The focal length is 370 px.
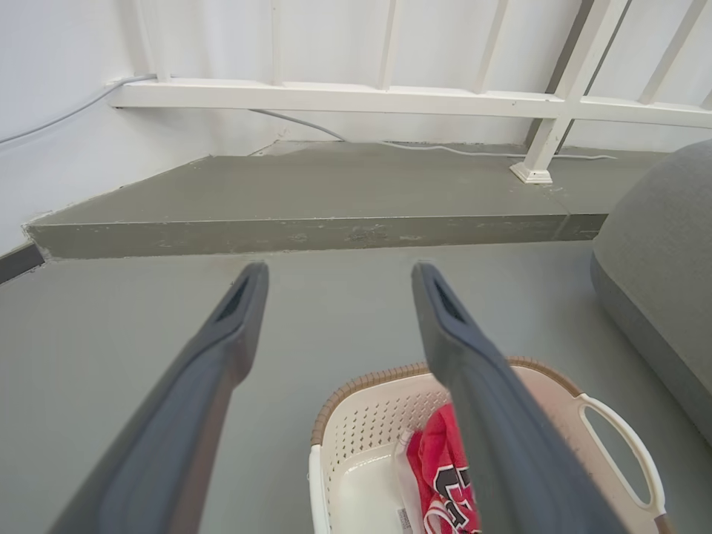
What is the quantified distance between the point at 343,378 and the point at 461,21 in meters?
0.810

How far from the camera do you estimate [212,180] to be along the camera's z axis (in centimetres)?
69.7

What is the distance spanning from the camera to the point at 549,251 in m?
0.773

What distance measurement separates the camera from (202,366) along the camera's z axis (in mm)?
74

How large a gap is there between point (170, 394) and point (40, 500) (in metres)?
0.475

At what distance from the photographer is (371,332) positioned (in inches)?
22.57

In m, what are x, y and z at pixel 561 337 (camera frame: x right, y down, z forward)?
(0.330, 0.114, 0.611)

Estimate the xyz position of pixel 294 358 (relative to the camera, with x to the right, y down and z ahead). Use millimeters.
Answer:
(-89, 132, 524)

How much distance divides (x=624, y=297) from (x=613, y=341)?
0.319ft

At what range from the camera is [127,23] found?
0.507 meters

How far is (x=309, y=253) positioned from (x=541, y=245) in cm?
48.6

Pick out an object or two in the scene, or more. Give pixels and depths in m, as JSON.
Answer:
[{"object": "raised grey step", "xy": [314, 233], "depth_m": 0.663}, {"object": "laundry basket", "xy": [372, 437], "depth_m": 0.441}, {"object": "white railing", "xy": [372, 96], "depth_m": 0.641}]

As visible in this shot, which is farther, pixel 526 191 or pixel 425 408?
pixel 526 191

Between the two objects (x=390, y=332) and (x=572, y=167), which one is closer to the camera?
(x=390, y=332)

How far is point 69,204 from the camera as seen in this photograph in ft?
1.881

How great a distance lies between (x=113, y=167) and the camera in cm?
60.9

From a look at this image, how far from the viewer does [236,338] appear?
82 millimetres

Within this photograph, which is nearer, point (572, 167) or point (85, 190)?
point (85, 190)
